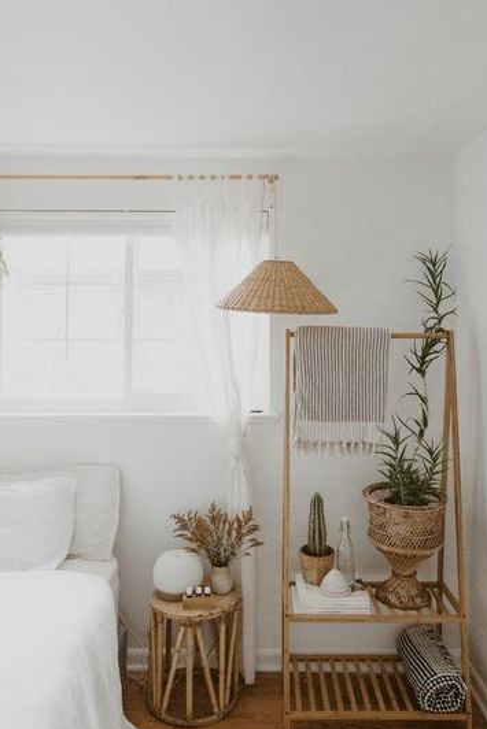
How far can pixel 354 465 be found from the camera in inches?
108

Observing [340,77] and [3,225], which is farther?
[3,225]

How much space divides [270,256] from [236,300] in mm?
666

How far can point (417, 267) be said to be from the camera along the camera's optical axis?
110 inches

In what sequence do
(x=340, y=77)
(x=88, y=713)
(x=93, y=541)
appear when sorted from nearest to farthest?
(x=88, y=713)
(x=340, y=77)
(x=93, y=541)

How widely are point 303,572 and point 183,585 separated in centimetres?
50

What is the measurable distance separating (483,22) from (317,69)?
490mm

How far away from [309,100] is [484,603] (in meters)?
2.08

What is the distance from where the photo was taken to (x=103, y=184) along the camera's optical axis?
9.34 feet

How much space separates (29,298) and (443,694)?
8.13 feet

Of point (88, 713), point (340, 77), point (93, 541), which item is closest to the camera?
point (88, 713)

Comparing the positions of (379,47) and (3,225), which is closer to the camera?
(379,47)

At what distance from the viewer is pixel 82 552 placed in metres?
2.55

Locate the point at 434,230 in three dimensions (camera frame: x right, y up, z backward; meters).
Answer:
(0.86, 0.59, -2.80)

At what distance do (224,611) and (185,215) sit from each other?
1711 millimetres

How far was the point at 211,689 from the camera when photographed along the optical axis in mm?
2278

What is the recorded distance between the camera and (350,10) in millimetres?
1690

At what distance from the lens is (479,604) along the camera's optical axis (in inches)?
97.9

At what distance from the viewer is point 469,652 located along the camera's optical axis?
8.55 ft

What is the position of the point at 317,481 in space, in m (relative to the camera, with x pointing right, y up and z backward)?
(0.34, -0.55, -2.73)

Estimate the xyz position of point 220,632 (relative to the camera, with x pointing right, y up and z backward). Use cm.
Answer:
(-9, -109, -235)

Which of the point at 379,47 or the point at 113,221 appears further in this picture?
the point at 113,221

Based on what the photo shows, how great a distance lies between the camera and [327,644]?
2.71 meters
